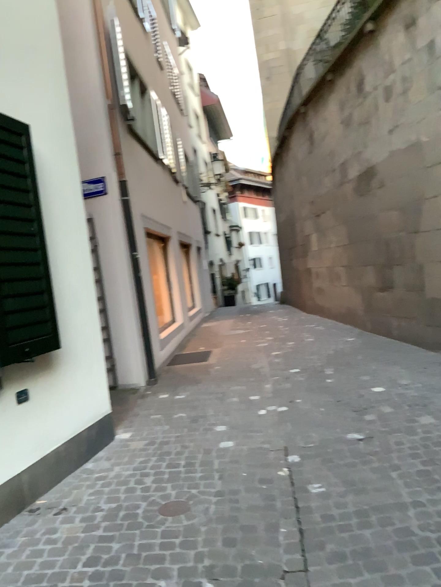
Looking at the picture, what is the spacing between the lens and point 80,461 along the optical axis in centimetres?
355

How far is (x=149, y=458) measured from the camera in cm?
356

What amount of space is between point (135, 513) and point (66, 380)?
46.0 inches

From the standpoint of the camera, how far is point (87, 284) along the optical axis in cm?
402

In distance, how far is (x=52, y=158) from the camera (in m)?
3.69

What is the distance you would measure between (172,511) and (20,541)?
31.4 inches

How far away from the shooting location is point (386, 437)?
3406 mm

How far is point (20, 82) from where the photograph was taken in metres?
3.39

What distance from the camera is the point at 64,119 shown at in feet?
12.8

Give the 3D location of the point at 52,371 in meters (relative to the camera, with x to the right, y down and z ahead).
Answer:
(-1.15, 0.58, 3.39)

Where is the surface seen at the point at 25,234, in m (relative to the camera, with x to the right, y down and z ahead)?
(-1.22, -0.33, 3.08)

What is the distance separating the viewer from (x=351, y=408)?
161 inches

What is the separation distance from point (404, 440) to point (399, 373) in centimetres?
157

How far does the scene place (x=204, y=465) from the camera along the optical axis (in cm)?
336

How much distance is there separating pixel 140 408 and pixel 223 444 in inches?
53.2

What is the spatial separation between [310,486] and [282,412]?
4.46 ft

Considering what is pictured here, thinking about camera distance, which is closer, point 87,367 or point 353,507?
point 353,507

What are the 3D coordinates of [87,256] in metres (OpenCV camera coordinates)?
(-1.09, -0.25, 4.05)

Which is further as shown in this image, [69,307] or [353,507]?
[69,307]

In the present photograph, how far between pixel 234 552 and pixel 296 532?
34 cm
